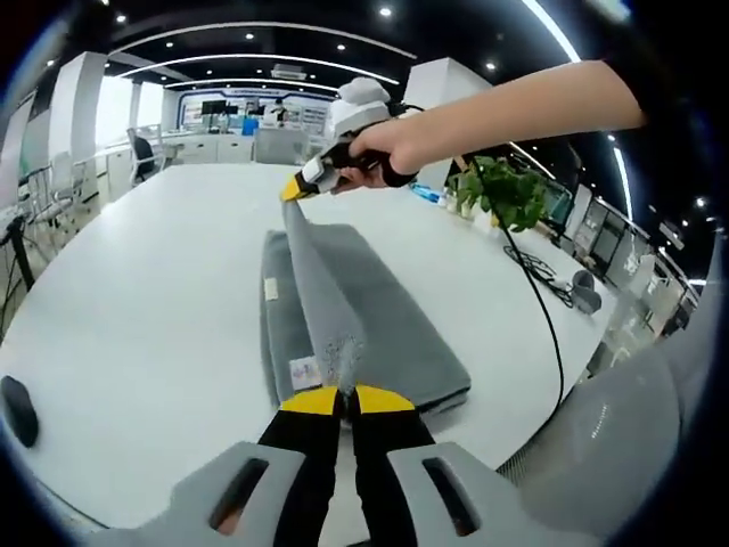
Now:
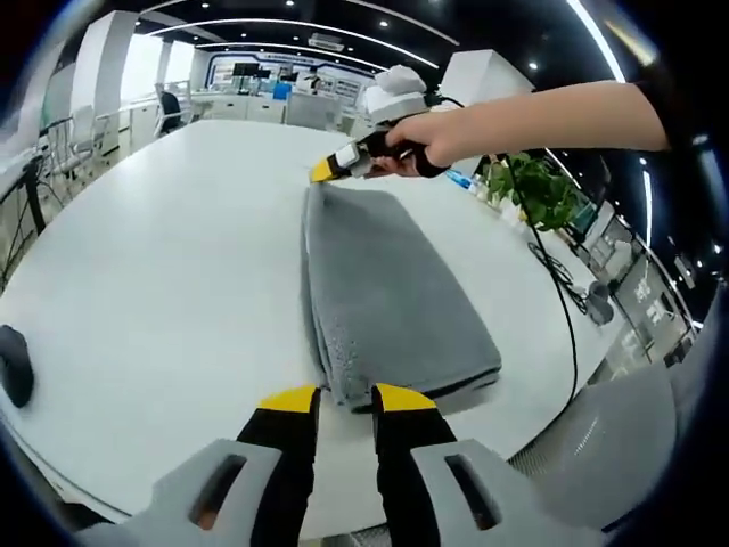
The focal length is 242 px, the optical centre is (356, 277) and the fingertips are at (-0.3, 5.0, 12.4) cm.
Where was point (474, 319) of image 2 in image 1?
[437, 342]
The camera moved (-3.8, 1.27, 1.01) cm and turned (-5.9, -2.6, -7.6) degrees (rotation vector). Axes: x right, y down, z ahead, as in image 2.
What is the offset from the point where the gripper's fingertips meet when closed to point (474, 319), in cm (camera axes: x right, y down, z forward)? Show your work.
In image 1: (437, 342)
Lens distortion: too large to triangulate
Estimated depth ≈ 24.9 cm
Right of the camera ≈ 13.5 cm
Down from the camera ≈ 4.7 cm
From the fingertips = (right, down, depth) - fingertips = (13.5, 4.7, 24.9) - (-0.3, 5.0, 12.4) = (13.8, -0.3, 12.5) cm
Between the fingers? no
